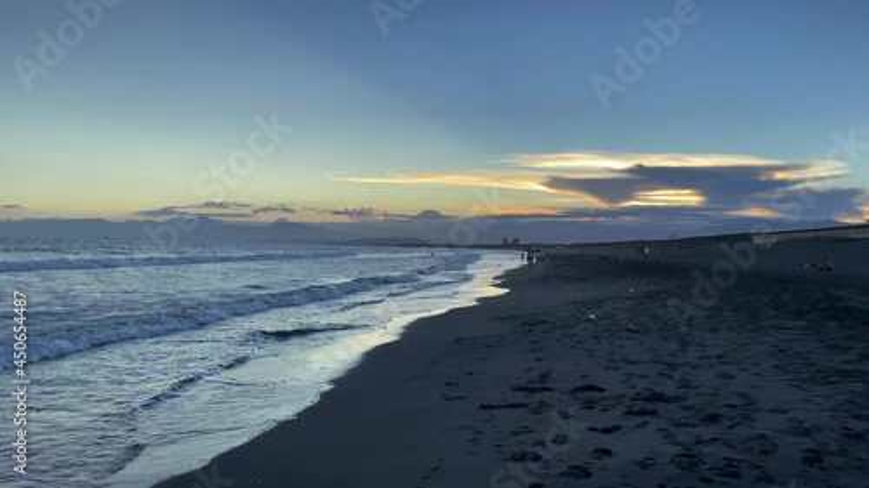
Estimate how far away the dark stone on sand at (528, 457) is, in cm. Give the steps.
Edge pixels: (508, 458), (543, 457)
Physical span ≈ 39.4 cm
Span in pixels = √((543 - 508)² + (458 - 457)²) = 35 px
Focal length ≈ 600 px
Distance from the camera = focal length × physical span / span in pixels = 600 × 39.4 / 35 = 675.4 cm
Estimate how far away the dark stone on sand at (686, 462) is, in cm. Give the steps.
Edge pixels: (669, 461), (702, 461)
Physical span ≈ 34.1 cm
Span in pixels = 702 - 669 = 33 px
Distance from the camera = focal length × physical span / span in pixels = 600 × 34.1 / 33 = 620.0 cm
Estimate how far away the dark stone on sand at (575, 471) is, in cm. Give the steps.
Edge pixels: (559, 473), (592, 473)
Physical span ≈ 35.1 cm
Span in pixels = 592 - 559 = 33 px
Distance from the camera = focal length × physical span / span in pixels = 600 × 35.1 / 33 = 638.2 cm
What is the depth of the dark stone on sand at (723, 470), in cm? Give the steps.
Edge pixels: (709, 467), (741, 472)
Physical span ≈ 32.9 cm
Span in pixels = √((741 - 709)² + (472 - 467)²) = 32 px
Distance from the camera = focal length × physical span / span in pixels = 600 × 32.9 / 32 = 616.9 cm
